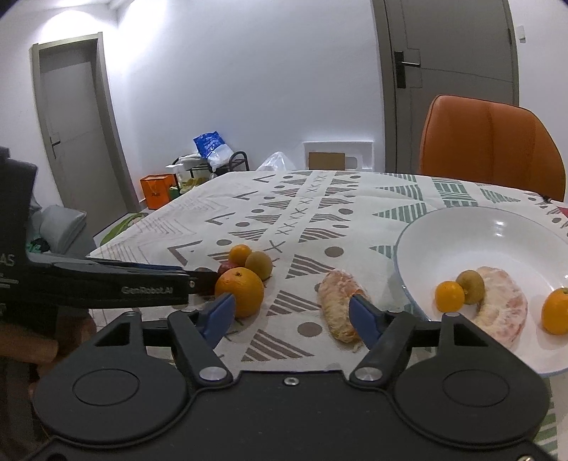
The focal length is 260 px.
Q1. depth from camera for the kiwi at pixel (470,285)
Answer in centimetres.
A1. Around 16.5 cm.

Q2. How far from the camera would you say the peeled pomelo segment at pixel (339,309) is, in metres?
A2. Around 0.188 m.

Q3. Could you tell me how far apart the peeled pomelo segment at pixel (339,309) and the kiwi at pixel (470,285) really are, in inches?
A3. Around 4.1 in.

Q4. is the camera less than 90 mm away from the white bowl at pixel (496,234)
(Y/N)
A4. N.

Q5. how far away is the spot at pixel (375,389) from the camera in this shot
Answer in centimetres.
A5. Around 5.1 cm.

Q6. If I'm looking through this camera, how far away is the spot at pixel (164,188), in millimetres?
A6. Around 2200 mm.

